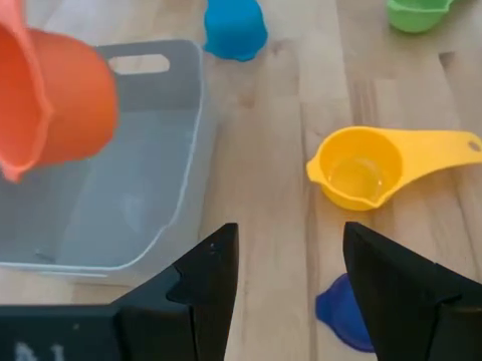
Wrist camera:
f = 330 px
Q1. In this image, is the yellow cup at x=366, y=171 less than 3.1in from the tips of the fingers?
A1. No

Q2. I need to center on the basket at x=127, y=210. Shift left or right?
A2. Left

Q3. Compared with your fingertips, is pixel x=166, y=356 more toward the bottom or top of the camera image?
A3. Bottom

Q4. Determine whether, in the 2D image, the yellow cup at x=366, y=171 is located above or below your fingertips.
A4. Above

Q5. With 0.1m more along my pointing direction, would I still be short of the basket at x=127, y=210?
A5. Yes

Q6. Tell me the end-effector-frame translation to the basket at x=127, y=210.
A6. 5.0in left, then 2.5in down, then 6.4in forward

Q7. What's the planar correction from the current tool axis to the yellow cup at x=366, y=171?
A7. 3.0in right, then 1.0in down

